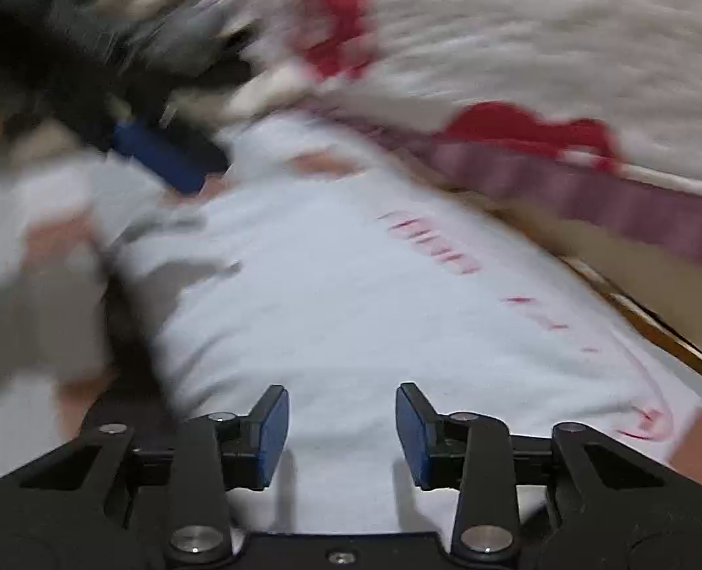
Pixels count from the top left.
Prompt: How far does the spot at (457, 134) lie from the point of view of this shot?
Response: 45.3 cm

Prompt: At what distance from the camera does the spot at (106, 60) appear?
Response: 18.6 cm

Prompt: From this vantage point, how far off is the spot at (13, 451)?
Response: 18.8 cm

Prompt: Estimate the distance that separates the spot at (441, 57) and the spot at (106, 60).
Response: 34.2 cm

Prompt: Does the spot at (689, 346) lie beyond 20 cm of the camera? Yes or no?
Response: yes

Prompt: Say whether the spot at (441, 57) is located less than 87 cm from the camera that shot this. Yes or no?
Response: yes

